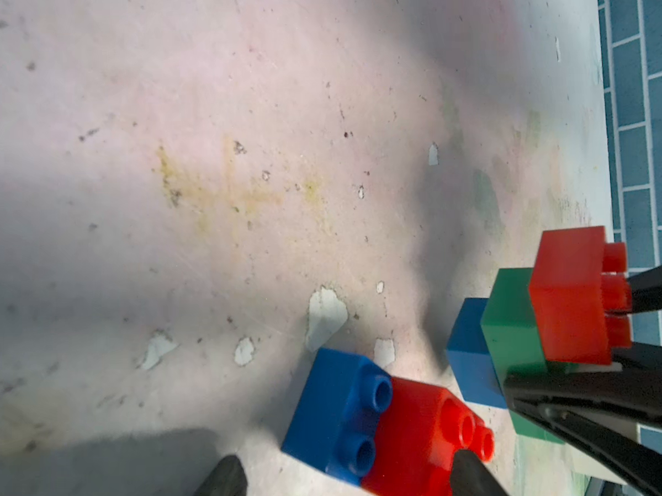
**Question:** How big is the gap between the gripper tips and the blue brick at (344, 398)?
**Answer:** Roughly 1.3 centimeters

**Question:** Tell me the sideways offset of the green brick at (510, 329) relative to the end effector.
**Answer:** 5.9 centimeters right

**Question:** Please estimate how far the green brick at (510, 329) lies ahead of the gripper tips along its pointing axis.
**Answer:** Roughly 4.4 centimeters

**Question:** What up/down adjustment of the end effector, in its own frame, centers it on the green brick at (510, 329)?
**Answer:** 0.2 centimeters up

